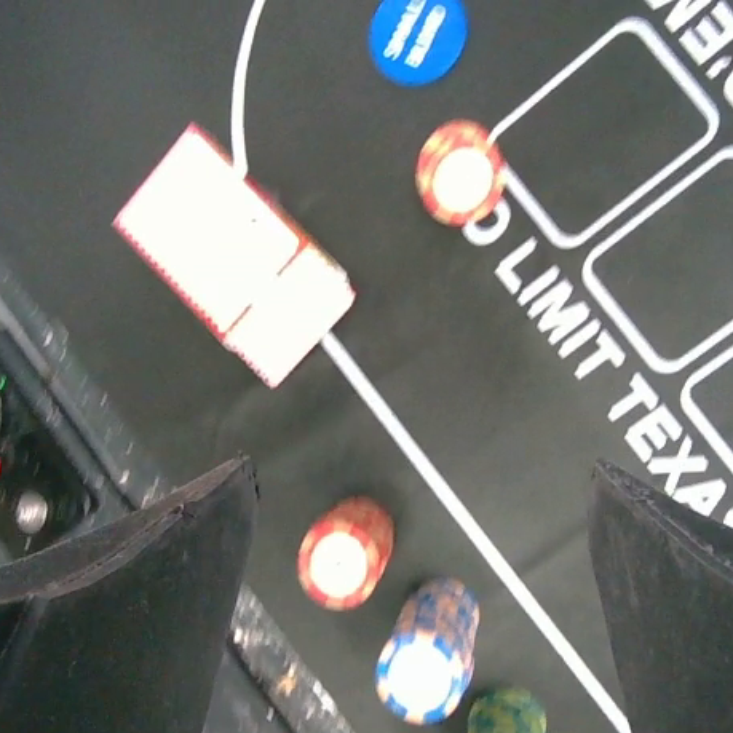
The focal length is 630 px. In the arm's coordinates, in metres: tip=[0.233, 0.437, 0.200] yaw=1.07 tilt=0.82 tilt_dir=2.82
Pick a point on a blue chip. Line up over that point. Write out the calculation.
Blue chip: pixel (417, 35)
Spot straight below the gripper: (487, 408)
Offset right in the image ≈ -0.036 m
Offset up in the image ≈ 0.188 m
Image right, in the arm's axes = (cos(yaw), sin(yaw)) = (cos(1.07), sin(1.07)) = (0.480, 0.877)
Image up, in the arm's axes = (-sin(yaw), cos(yaw)) = (-0.877, 0.480)
Move = offset right · image right + offset up · image up = -0.036 · (0.480, 0.877) + 0.188 · (-0.877, 0.480) = (-0.182, 0.059) m
New position = tip + move = (0.233, 0.437) + (-0.182, 0.059) = (0.051, 0.496) m
Distance to move = √((-0.182)² + 0.059²) = 0.191 m
Lined up to begin with (within 0.02 m)? 0.191 ≥ 0.02, so no
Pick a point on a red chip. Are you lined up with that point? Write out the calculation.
Red chip: pixel (460, 168)
Spot straight below the gripper: (487, 408)
Offset right in the image ≈ -0.012 m
Offset up in the image ≈ 0.118 m
Image right, in the arm's axes = (cos(yaw), sin(yaw)) = (cos(1.07), sin(1.07)) = (0.480, 0.877)
Image up, in the arm's axes = (-sin(yaw), cos(yaw)) = (-0.877, 0.480)
Move = offset right · image right + offset up · image up = -0.012 · (0.480, 0.877) + 0.118 · (-0.877, 0.480) = (-0.109, 0.046) m
New position = tip + move = (0.233, 0.437) + (-0.109, 0.046) = (0.124, 0.483) m
Distance to move = √((-0.109)² + 0.046²) = 0.118 m
Lined up (within 0.02 m)? 0.118 ≥ 0.02, so no
